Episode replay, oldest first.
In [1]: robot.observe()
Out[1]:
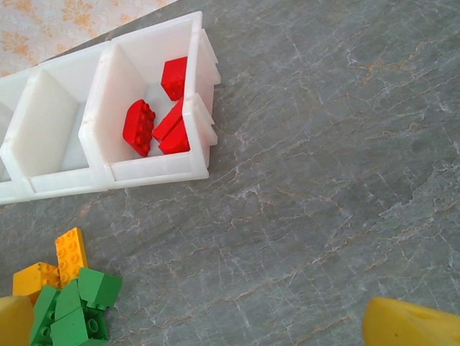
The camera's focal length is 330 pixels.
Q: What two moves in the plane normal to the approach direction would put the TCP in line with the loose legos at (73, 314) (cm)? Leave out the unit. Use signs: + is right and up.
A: [-11.8, -16.9]
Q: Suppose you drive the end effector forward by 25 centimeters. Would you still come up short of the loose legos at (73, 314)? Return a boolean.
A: False
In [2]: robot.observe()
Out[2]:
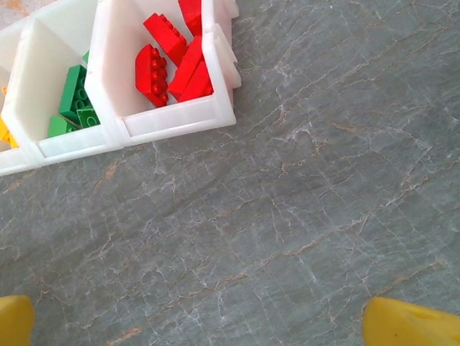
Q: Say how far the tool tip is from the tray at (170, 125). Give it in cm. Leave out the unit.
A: 22.9
